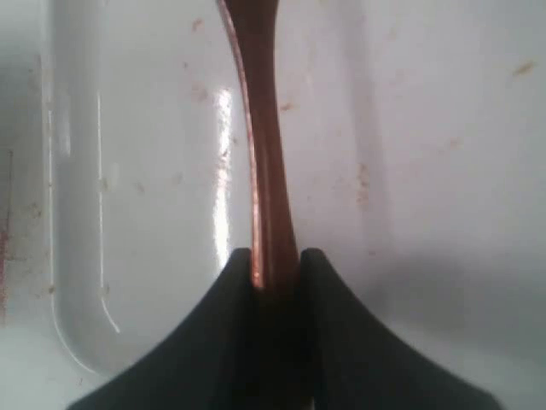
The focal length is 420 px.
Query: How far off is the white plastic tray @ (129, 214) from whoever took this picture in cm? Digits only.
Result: 17.4
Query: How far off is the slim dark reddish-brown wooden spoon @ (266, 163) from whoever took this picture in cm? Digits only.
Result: 10.1
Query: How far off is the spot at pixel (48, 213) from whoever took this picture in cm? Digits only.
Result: 19.0
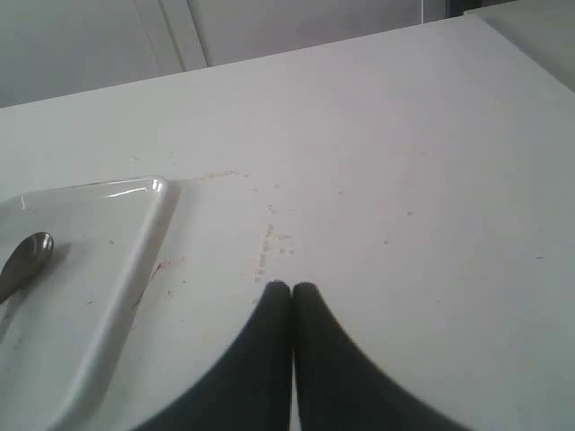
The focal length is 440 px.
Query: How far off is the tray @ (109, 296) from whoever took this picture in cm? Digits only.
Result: 35.8
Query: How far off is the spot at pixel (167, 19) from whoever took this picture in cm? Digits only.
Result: 110.2
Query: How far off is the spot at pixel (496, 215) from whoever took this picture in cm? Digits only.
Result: 35.6
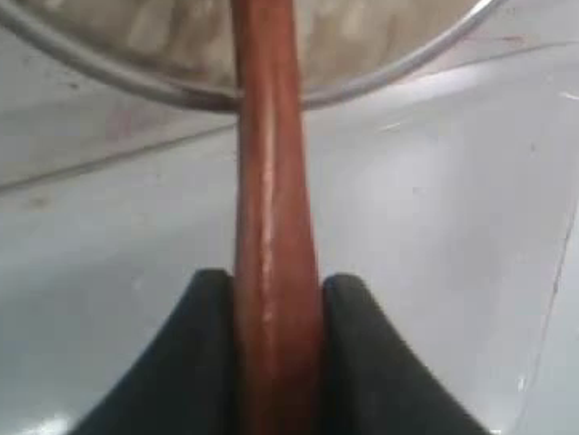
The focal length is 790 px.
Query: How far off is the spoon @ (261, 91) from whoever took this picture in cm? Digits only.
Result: 10.4
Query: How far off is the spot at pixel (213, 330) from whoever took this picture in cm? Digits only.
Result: 10.7
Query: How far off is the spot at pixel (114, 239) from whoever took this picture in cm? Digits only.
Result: 19.2
